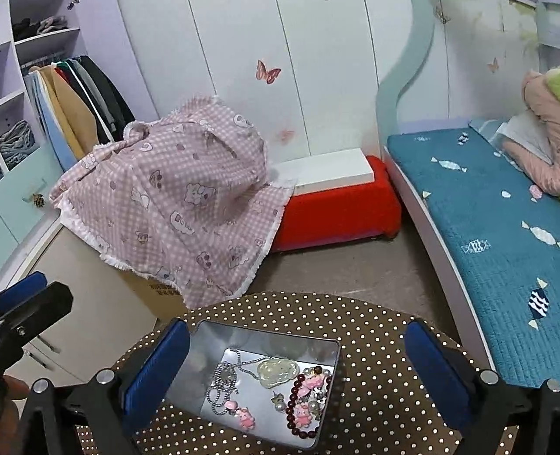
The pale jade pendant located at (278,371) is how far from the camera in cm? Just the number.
25.2

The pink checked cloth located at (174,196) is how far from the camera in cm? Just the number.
79.1

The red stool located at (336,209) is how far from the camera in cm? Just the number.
118.8

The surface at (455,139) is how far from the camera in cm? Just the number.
109.0

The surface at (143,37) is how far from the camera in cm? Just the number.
99.3

